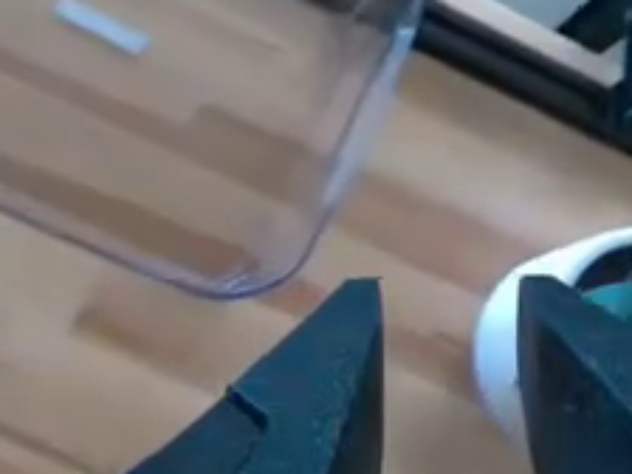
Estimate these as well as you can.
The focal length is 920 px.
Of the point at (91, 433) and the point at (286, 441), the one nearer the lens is the point at (286, 441).
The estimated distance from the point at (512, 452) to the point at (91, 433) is 18 cm.
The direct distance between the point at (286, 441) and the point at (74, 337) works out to 34 cm.
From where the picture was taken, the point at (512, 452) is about 41 cm away.
